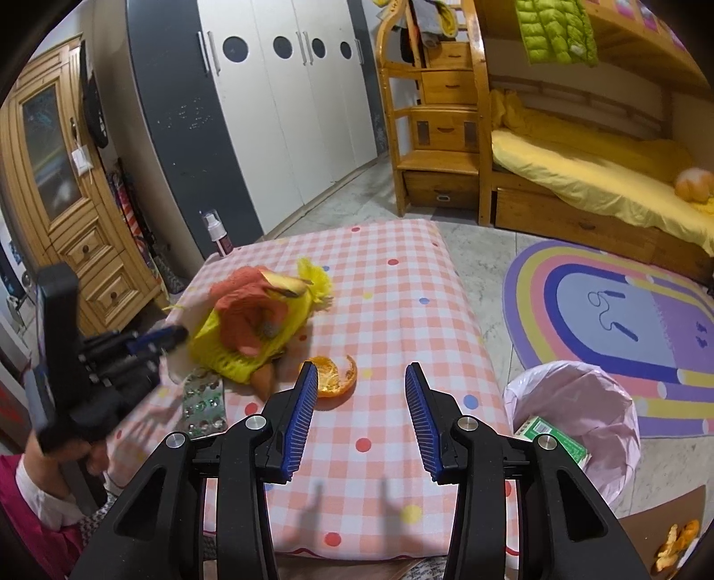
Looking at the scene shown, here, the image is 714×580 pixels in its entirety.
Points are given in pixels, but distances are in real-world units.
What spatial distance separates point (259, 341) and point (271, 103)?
1.481 m

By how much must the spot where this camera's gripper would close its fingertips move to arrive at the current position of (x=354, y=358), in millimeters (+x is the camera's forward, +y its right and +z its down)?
(138, -7, 18)

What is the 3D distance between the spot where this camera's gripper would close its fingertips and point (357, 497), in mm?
113

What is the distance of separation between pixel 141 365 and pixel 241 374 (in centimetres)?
10.5

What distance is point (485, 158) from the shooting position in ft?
3.282

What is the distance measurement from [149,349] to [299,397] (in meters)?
0.177

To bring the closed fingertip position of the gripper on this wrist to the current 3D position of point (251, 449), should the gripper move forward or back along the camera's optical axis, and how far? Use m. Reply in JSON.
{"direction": "back", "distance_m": 0.064}

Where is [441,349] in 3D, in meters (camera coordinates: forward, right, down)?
(0.259, 0.079, 0.044)

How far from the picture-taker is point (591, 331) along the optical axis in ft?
2.190

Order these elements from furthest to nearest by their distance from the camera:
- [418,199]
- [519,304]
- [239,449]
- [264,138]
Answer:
[418,199] → [264,138] → [519,304] → [239,449]

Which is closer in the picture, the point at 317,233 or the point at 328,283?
the point at 328,283

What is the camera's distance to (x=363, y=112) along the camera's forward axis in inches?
76.15

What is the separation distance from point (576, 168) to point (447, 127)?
0.736 m

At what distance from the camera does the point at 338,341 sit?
0.288m

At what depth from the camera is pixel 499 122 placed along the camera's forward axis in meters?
1.413

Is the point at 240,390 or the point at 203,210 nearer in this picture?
the point at 240,390

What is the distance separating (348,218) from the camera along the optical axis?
1.522 m

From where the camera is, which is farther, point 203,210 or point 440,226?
point 440,226

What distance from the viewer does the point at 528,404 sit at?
0.400 metres

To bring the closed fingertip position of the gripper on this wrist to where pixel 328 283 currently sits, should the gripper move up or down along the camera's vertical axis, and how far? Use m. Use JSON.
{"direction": "up", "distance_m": 0.060}

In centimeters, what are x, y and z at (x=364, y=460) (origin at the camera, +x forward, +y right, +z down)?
(19.0, 0.3, 12.2)

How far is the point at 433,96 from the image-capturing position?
141.2 cm

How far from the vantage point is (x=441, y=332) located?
0.902 ft

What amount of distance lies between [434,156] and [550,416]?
1341mm

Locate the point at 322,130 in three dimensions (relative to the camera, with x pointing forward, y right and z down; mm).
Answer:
(1583, -255, -1171)

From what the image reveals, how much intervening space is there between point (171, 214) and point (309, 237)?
935 millimetres

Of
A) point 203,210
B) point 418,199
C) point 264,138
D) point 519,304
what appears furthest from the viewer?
point 418,199
